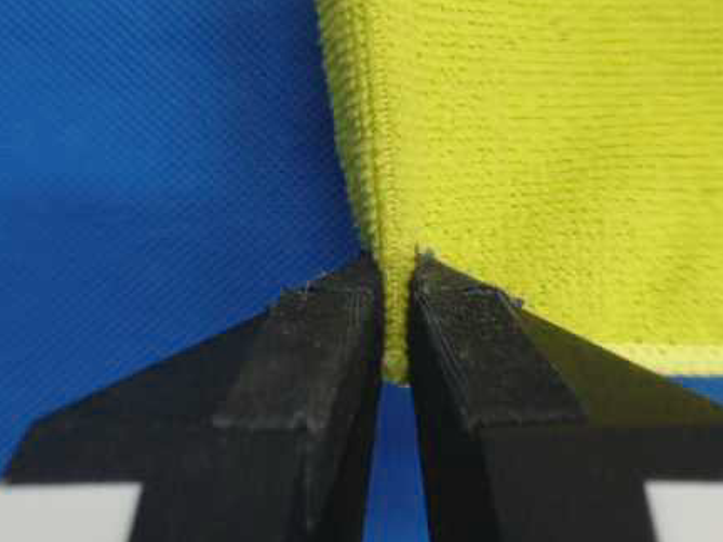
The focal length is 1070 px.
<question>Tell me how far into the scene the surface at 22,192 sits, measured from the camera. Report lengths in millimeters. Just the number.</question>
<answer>179</answer>
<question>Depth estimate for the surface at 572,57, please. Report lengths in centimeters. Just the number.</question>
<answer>18.2</answer>
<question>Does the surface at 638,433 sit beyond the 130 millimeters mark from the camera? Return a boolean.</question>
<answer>false</answer>
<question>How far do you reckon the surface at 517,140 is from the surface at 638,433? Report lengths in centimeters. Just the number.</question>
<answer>10.5</answer>
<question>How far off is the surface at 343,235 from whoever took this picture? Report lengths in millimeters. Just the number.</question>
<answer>186</answer>
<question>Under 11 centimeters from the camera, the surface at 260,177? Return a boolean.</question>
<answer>false</answer>
